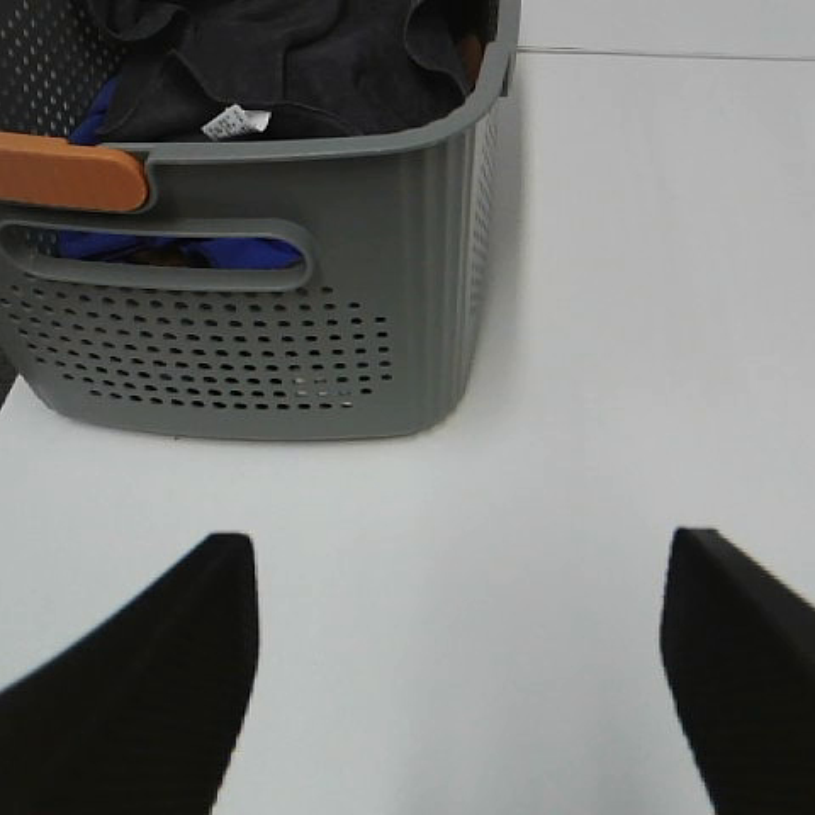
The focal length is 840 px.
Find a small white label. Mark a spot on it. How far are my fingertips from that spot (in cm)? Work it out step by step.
Where the fingertips would meet: at (458, 590), depth ≈ 12.1 cm
Small white label: at (233, 121), depth ≈ 46.5 cm
Ahead = object depth - fingertip depth = 46.5 - 12.1 = 34.4 cm
Right of the fingertips ≈ -12.4 cm
Down from the fingertips ≈ -16.9 cm
Distance = √(ahead² + right² + down²) = √(34.4² + (-12.4)² + (-16.9)²) = 40.3 cm
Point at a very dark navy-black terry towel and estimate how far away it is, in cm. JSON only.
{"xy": [308, 68], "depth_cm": 50.8}
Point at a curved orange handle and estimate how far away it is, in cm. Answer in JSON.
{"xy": [29, 170], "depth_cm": 29.1}
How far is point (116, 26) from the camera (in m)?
0.52
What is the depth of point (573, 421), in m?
0.44
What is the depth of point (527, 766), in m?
0.33
